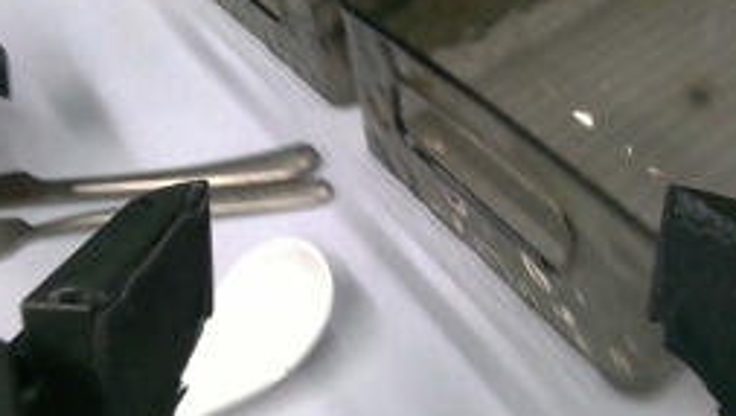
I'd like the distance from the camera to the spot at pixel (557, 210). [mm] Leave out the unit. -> 172
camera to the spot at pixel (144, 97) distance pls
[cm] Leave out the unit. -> 31.9
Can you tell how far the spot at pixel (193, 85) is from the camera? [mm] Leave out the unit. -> 320
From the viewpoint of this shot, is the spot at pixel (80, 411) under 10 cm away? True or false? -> True
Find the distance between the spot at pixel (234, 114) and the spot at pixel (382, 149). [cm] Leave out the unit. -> 8.6
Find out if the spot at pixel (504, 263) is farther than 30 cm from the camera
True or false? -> False
